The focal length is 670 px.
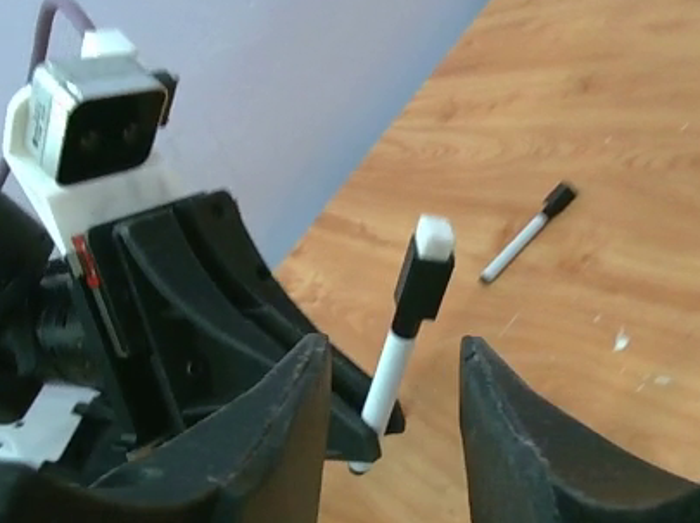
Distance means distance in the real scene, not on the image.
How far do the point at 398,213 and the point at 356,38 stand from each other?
0.978ft

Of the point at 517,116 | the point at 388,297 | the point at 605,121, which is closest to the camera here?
the point at 605,121

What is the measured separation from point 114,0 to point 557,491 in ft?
2.567

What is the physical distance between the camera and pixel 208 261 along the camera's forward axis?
26.6 centimetres

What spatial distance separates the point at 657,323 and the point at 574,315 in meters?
0.062

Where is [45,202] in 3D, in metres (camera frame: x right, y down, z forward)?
(-0.111, -0.021, 0.253)

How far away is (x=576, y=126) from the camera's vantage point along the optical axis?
0.584 m

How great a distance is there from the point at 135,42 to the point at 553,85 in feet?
1.481

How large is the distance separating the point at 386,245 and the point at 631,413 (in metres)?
0.342

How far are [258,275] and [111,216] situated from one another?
0.060 m

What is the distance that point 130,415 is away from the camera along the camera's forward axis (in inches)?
10.35

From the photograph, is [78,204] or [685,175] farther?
[685,175]

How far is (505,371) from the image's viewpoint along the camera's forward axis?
11.9 cm

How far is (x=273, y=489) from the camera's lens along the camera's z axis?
87mm

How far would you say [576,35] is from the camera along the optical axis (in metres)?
0.684

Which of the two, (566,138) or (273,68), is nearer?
(566,138)

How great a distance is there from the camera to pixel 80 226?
257 mm

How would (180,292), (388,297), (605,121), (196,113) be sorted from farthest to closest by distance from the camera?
1. (196,113)
2. (388,297)
3. (605,121)
4. (180,292)

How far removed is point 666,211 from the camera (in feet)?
1.479

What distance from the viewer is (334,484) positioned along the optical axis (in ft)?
1.664

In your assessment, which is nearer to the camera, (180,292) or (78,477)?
(180,292)

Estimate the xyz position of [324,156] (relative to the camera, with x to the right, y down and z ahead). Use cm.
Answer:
(-3.2, -13.7, 87.9)

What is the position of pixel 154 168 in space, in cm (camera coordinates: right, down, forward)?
(-7.8, -3.8, 27.6)
